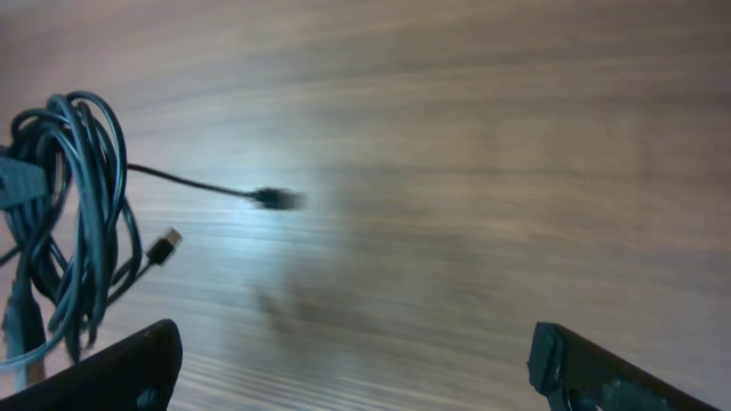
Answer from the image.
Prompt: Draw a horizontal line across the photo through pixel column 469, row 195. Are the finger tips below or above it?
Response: In the photo, the finger tips are below pixel column 469, row 195.

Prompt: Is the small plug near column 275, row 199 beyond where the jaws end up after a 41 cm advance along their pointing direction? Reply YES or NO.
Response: NO.

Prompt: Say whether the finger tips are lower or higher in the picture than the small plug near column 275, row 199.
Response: In the picture, the finger tips appear lower than the small plug near column 275, row 199.

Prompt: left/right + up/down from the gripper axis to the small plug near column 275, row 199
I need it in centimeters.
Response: The alignment correction needed for the small plug near column 275, row 199 in the end effector's frame is 8.5 cm to the left and 7.2 cm down.

